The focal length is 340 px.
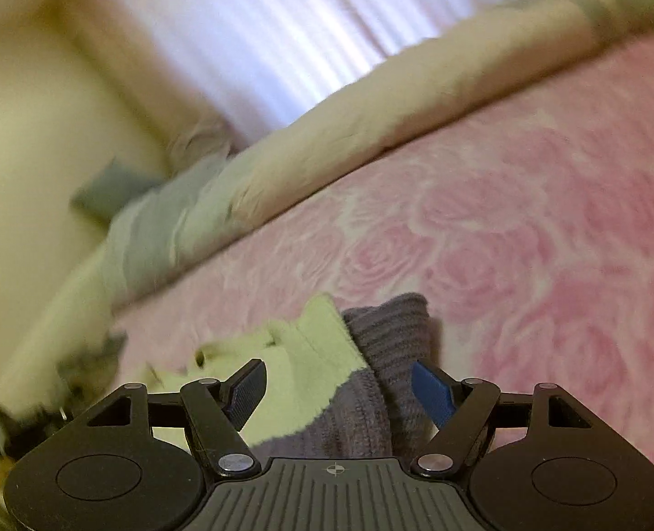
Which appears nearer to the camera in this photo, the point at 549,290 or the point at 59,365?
the point at 549,290

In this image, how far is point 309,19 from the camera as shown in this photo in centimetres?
119.7

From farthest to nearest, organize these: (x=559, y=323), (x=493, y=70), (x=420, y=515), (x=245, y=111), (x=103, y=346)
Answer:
(x=245, y=111), (x=103, y=346), (x=493, y=70), (x=559, y=323), (x=420, y=515)

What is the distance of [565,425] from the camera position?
62mm

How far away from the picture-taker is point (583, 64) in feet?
1.304

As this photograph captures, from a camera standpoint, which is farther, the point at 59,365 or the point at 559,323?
the point at 59,365

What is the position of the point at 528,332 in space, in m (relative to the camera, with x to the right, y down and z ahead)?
(0.139, 0.045, 0.197)

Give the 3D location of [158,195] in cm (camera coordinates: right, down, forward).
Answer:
(-62.9, -26.7, 112.0)

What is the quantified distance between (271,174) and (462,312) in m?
0.583

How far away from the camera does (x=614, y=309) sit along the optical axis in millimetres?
159

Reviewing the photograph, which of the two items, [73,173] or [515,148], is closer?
[515,148]

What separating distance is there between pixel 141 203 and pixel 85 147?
0.670m

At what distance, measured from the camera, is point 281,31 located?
1246 millimetres

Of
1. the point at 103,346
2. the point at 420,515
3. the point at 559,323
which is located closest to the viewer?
the point at 420,515

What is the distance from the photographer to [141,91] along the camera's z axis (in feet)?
4.835

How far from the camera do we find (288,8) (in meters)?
1.172

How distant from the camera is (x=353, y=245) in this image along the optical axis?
1.449 ft

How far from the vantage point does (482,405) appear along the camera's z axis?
0.072 m

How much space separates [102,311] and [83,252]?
0.336 m

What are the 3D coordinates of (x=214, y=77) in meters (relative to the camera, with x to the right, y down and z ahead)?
(-0.564, -0.940, 1.412)

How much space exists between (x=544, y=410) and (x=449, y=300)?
210 millimetres

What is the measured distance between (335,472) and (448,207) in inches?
14.20

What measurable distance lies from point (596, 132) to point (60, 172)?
73.40 inches
